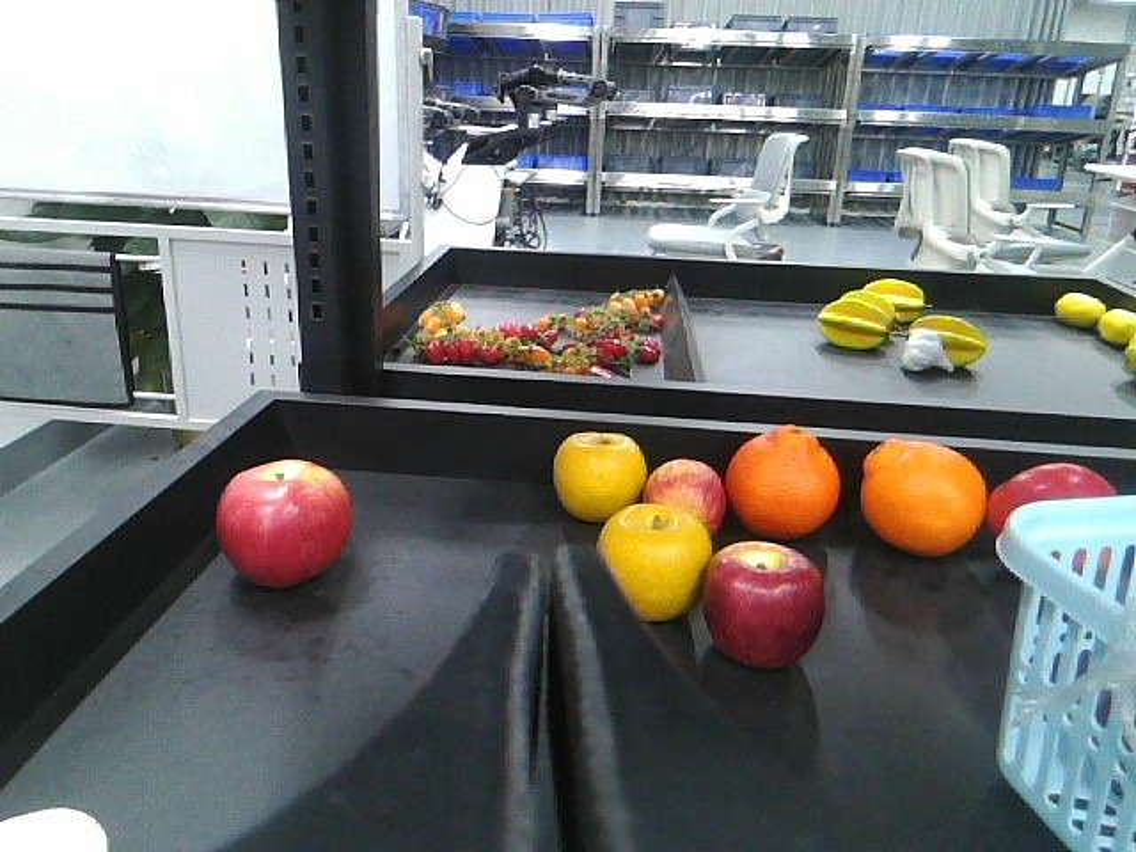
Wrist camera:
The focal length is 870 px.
What's the minimum gripper opening that fits around the red apple at pixel (765, 602)? A rough figure will do.
Answer:
77 mm
between the yellow fruit at pixel (654, 560) and the basket at pixel (1072, 675) which is further from camera
Answer:
The yellow fruit
